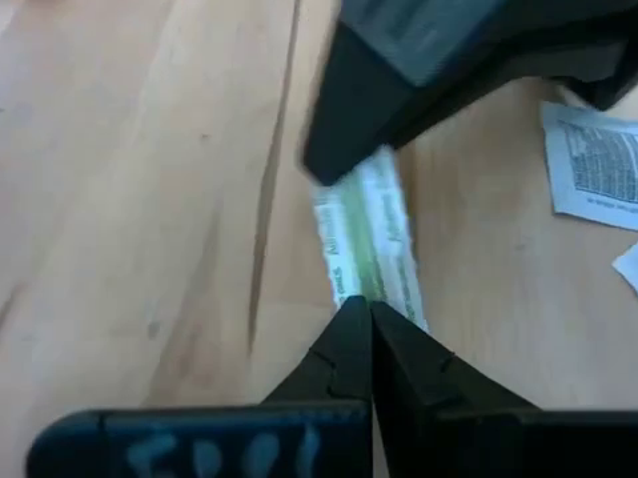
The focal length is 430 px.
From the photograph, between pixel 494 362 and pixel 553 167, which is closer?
pixel 494 362

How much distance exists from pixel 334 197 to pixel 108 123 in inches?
2.71

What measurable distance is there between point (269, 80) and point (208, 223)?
5.7 cm

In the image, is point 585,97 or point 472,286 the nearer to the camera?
point 472,286

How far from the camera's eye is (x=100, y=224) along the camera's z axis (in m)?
0.11

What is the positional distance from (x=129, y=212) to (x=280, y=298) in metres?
0.05

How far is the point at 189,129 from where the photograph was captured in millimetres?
129

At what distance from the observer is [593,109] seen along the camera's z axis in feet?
0.55

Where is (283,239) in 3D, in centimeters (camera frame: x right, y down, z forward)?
(-1.0, 0.0, 11.8)

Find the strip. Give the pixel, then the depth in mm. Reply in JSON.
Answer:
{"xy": [373, 289], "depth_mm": 113}

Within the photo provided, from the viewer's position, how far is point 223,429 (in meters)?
0.04

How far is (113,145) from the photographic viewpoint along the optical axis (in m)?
0.12

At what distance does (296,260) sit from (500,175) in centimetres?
7.7

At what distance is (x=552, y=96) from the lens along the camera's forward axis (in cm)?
16.6

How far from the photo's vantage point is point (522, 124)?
6.15 inches

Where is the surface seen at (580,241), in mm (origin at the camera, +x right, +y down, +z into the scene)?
(85, 1, 137)

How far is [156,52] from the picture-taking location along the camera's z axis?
14.0 cm

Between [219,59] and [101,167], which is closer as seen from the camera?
[101,167]
